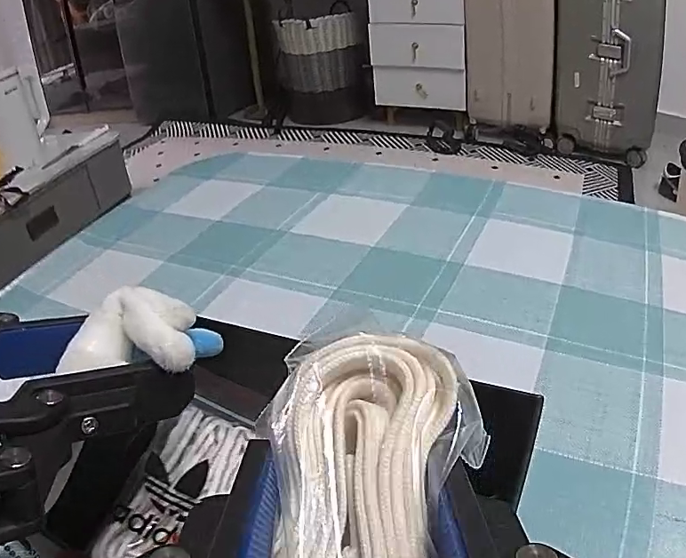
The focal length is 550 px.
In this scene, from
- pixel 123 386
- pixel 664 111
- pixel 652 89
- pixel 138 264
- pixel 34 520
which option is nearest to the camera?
pixel 34 520

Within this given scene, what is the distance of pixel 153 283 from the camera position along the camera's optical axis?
406 mm

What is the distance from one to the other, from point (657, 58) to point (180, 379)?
1.748m

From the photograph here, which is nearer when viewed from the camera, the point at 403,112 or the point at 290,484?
the point at 290,484

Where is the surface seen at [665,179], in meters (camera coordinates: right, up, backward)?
(0.951, 0.312, -1.405)

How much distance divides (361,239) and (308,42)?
1712 mm

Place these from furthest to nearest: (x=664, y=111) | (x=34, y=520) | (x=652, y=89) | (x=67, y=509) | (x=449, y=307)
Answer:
(x=664, y=111)
(x=652, y=89)
(x=449, y=307)
(x=67, y=509)
(x=34, y=520)

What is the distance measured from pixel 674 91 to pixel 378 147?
124.1 centimetres

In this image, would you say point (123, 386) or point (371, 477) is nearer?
point (371, 477)

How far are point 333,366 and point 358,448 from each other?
0.021m

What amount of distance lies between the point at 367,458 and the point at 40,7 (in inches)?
128.28

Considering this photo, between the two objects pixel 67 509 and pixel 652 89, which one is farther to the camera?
pixel 652 89

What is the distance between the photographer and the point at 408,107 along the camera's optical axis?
198.3cm

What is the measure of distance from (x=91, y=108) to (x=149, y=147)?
0.962m

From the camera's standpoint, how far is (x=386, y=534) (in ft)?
0.315

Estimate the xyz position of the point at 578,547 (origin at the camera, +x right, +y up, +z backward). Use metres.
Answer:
(0.102, -0.115, -0.199)

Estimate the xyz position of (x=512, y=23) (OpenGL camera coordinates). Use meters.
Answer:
(0.537, 0.833, -1.567)

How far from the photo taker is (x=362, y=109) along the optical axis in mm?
2098

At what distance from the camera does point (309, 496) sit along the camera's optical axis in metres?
0.105

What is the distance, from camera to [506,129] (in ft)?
5.870

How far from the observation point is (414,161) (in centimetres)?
172.3

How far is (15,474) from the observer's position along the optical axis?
9.2 cm

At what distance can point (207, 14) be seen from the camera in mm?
2027
